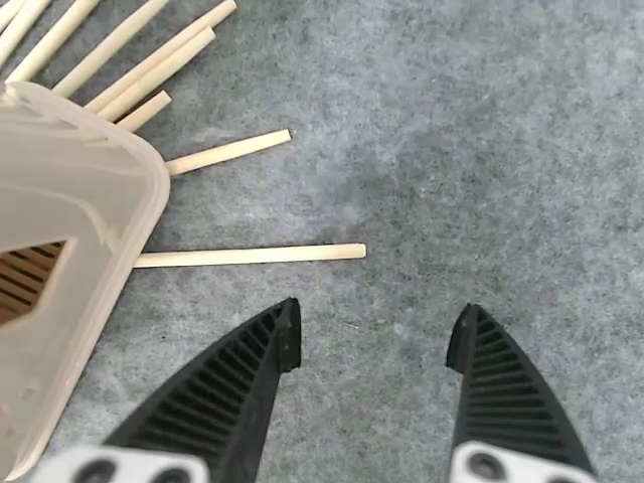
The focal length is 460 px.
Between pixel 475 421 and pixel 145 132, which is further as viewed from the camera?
pixel 145 132

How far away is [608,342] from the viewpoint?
16.9 cm

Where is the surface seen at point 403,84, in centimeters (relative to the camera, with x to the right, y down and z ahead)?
(3.2, -5.7, 17.2)

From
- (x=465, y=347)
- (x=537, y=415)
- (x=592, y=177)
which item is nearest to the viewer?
(x=537, y=415)

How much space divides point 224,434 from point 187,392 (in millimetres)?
12

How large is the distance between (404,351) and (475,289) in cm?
3.5

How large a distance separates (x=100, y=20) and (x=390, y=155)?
123 mm

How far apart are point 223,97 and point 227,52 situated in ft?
0.06

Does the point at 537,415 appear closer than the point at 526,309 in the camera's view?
Yes

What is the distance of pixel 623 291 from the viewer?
0.552 feet

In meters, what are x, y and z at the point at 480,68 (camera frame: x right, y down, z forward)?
(0.060, -0.062, 0.170)

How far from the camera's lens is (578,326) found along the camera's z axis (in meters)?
0.17

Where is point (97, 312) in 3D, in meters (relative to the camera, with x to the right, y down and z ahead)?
(-0.082, 0.028, 0.172)

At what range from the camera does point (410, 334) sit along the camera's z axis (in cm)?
17.2

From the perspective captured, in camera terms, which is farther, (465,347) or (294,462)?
(294,462)

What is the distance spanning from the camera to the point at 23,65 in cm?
17.7

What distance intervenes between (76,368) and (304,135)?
123mm

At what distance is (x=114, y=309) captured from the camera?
0.18 m

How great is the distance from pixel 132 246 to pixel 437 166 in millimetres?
117

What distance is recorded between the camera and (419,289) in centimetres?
17.2

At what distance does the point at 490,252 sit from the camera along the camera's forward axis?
17.0cm

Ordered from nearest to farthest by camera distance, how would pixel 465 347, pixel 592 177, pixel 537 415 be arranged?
pixel 537 415, pixel 465 347, pixel 592 177

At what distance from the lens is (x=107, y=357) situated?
17.8 centimetres
